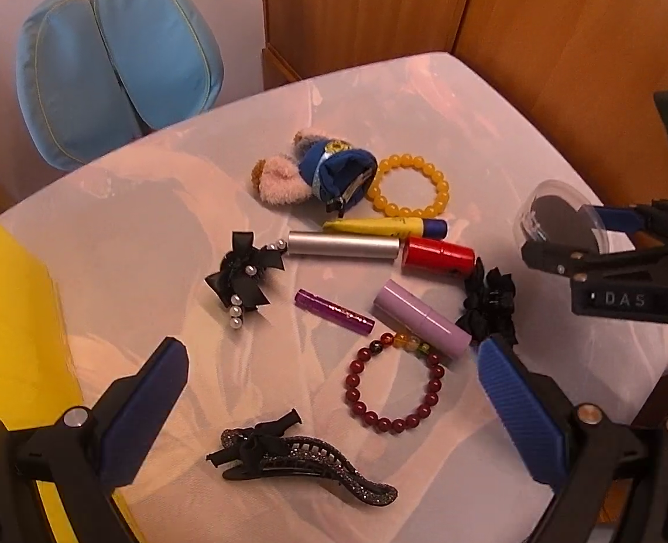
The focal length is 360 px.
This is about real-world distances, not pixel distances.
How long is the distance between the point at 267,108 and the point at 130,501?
0.385 m

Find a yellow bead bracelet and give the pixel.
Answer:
(408, 194)

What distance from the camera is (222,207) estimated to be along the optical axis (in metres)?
0.294

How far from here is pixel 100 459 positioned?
6.2cm

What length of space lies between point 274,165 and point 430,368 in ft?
0.654

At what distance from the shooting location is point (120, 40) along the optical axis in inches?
19.48

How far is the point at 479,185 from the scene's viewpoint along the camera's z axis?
322mm

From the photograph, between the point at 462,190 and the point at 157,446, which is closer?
the point at 157,446

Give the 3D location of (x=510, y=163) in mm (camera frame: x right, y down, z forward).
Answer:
(190, -113, 338)

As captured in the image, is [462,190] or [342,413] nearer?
[342,413]

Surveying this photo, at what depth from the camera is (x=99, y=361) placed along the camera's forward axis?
230 mm

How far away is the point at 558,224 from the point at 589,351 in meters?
0.141

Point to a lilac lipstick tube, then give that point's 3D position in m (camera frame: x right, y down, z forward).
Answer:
(420, 320), at (0.060, 0.034, 0.243)

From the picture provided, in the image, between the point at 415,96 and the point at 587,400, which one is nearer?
the point at 587,400

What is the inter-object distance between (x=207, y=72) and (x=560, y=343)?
745 millimetres

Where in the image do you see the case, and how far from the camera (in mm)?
(564, 223), 201 mm

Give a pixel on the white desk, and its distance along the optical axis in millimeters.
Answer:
(160, 220), 285 millimeters

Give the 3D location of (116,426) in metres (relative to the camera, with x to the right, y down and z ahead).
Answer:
(-0.053, 0.039, 0.070)

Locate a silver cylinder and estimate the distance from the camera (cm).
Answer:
(344,246), 27.1 cm

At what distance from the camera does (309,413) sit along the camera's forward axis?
230 mm

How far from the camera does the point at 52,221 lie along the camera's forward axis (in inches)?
10.88

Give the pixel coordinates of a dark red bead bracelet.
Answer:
[394,381]

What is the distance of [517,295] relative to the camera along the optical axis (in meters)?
0.274
